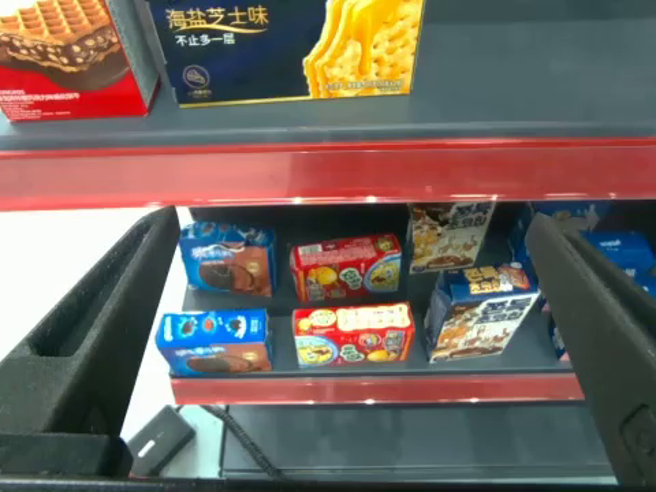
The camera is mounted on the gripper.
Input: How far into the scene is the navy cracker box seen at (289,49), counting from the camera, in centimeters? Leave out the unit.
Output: 27.2
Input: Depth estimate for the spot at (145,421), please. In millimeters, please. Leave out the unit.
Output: 1098
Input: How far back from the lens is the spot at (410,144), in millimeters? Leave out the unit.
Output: 282
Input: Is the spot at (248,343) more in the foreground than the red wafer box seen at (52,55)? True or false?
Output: False
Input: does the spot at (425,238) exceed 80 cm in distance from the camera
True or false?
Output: False
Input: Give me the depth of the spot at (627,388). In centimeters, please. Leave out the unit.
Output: 8.6
